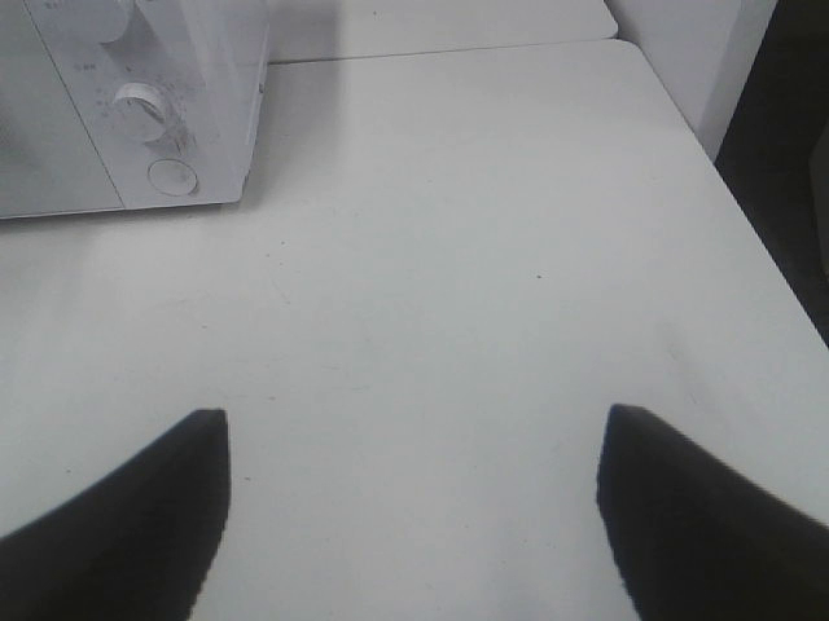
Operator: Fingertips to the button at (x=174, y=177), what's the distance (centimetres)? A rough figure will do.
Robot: 44 centimetres away.
